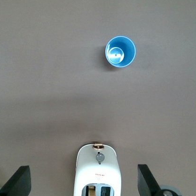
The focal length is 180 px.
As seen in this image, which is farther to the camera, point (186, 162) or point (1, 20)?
point (186, 162)

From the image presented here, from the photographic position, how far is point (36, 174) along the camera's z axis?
64.9 centimetres

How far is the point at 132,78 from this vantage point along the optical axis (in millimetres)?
611

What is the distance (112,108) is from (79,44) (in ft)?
0.79

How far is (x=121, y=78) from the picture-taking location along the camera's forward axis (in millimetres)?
610

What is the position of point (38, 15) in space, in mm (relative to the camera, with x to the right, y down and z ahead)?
(-190, -263, 577)

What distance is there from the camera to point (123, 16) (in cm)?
58.4

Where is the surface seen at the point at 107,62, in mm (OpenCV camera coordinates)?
(32, -116, 602)

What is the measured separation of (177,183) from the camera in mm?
666

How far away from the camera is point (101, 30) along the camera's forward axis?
1.931ft

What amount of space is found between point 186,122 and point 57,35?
1.728 ft

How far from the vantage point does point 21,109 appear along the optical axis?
0.62m

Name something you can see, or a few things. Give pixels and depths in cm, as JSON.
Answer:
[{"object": "cream toaster", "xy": [97, 176], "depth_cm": 48.0}]

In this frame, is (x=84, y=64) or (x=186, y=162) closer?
(x=84, y=64)

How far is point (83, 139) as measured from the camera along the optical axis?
63.5cm

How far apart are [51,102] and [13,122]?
0.493 feet

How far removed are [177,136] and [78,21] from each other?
20.33 inches

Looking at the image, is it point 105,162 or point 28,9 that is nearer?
point 105,162
